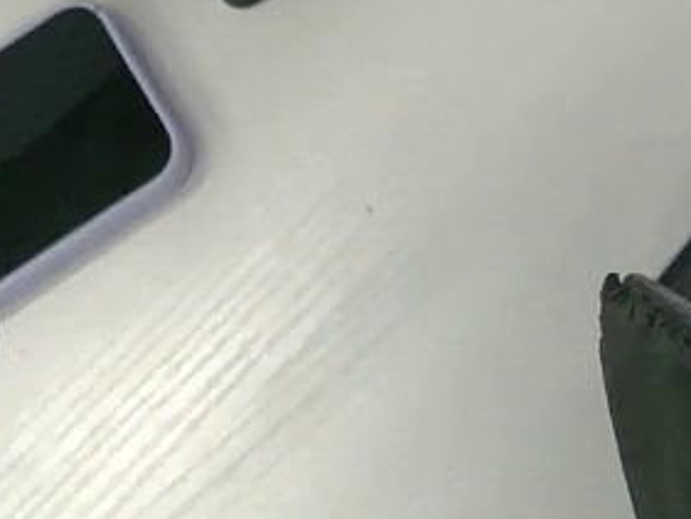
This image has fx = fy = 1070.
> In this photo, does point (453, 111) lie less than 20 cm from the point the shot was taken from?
No
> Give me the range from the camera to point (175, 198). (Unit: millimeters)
326
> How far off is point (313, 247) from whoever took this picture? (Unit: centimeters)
31.6
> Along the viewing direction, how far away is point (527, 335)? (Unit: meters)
0.299
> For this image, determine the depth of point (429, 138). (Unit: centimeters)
31.7
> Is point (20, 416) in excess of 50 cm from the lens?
No
